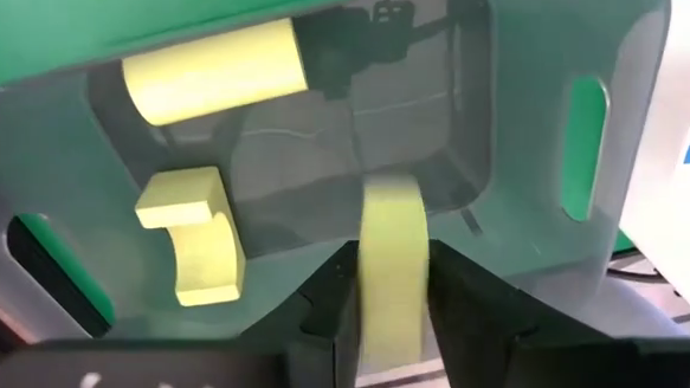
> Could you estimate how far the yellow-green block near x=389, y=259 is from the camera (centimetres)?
Roughly 8.6 centimetres
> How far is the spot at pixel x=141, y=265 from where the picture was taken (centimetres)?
Roughly 20.8 centimetres
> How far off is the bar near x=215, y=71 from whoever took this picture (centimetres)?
Roughly 12.8 centimetres
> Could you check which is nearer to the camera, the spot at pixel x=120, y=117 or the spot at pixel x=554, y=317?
The spot at pixel x=554, y=317
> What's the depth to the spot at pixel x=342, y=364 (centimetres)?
Roughly 6.8 centimetres
